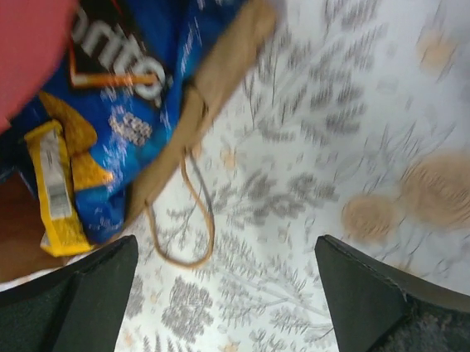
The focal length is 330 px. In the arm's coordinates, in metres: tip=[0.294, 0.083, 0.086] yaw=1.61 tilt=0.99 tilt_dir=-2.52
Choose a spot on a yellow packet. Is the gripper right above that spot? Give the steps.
Yellow packet: at (64, 239)
Spot straight below the gripper: (305, 222)
Error right in the picture ≈ -0.205 m
Error up in the picture ≈ -0.029 m
Picture right, in the arm's axes = (cos(yaw), sin(yaw)) = (cos(1.61), sin(1.61)) = (-0.039, 0.999)
Picture up, in the arm's axes = (-sin(yaw), cos(yaw)) = (-0.999, -0.039)
Move = error right × picture right + error up × picture up = -0.205 × (-0.039, 0.999) + (-0.029) × (-0.999, -0.039) = (0.037, -0.204) m
Target = tip + move = (0.294, 0.083) + (0.037, -0.204) = (0.331, -0.121) m
Length of the move = √(0.037² + (-0.204)²) = 0.207 m
Lined up (within 0.02 m)? 0.207 ≥ 0.02, so no
